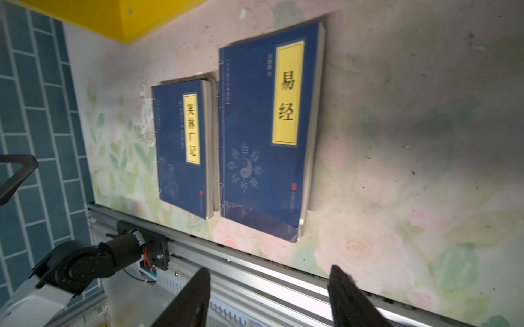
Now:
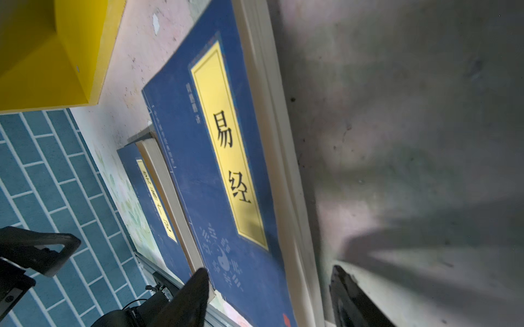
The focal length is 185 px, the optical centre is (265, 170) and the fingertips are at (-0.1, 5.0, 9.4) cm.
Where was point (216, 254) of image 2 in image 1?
[240, 166]
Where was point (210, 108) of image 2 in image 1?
[282, 69]
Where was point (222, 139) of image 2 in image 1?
[285, 85]
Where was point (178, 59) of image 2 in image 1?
[269, 40]
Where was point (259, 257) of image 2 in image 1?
[285, 154]
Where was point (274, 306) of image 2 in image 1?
[286, 183]
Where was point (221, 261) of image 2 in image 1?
[243, 171]
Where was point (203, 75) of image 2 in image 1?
[285, 52]
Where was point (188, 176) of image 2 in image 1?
[239, 109]
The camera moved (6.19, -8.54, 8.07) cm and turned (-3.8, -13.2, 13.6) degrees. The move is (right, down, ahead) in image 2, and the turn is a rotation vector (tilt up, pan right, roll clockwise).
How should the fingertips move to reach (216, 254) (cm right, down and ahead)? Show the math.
Same point in image 1: (240, 166)
Lens distortion: small
With the camera's turn undone = (240, 166) rotated by (3.8, 13.2, -13.6) degrees = (281, 155)
Shift in y = 155 − 254 = -99 px
Pixels from centre = 155 − 170 = -15 px
Depth = (focal length × move down − pixels from centre × move ahead) ÷ shift = (185 × (-8.54) − (-15) × 8.07) ÷ (-99) = (-1579.9 − (-121.05)) ÷ (-99) = -1458.85 ÷ (-99) = 14.7 cm
Right of the camera ≈ -3.9 cm
Down from the camera ≈ 6.2 cm
From the fingertips = (right, down, depth) − fingertips = (-3.9, 6.2, 14.7) − (-0.1, 5.0, 9.4) = (-3.8, 1.2, 5.3) cm
If I closed now, would that point be between the fingertips? no
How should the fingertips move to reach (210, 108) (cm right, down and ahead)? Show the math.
Same point in image 1: (282, 69)
Lens distortion: small
With the camera's turn undone = (282, 69) rotated by (3.8, 13.2, -13.6) degrees = (300, 42)
Shift in x = 300 − 210 = 90 px
Pixels from centre = 300 − 265 = 35 px
Depth = (focal length × move right − pixels from centre × move ahead) ÷ shift = (185 × 6.19 − 35 × 8.07) ÷ 90 = (1145.15 − 282.45) ÷ 90 = 862.7 ÷ 90 = 9.6 cm
Right of the camera ≈ -2.9 cm
Down from the camera ≈ -3.0 cm
From the fingertips = (right, down, depth) − fingertips = (-2.9, -3.0, 9.6) − (-0.1, 5.0, 9.4) = (-2.8, -8.0, 0.2) cm
If I closed now, would that point be between the fingertips? no
